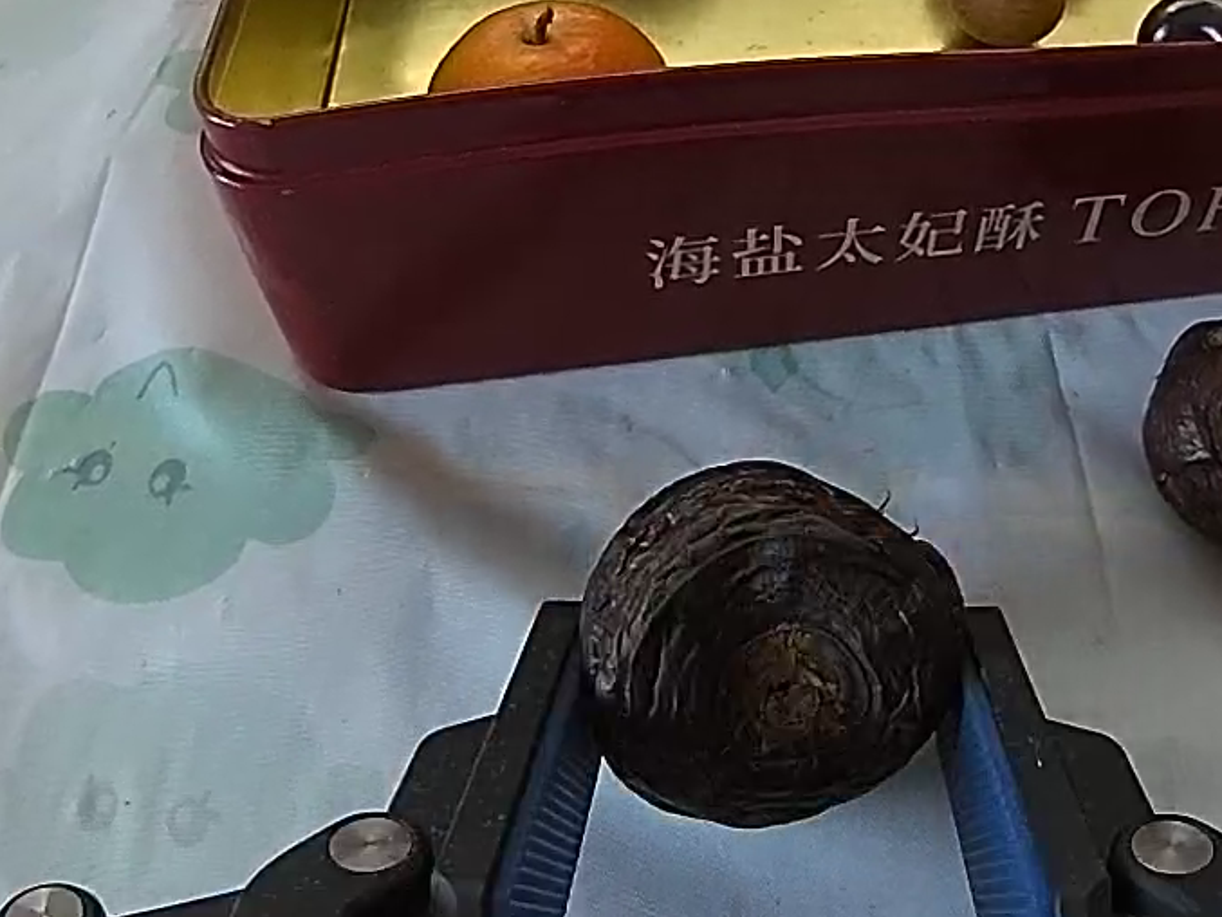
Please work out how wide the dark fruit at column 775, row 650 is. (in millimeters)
approx. 37 millimeters

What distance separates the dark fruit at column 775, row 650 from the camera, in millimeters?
approx. 101 millimeters

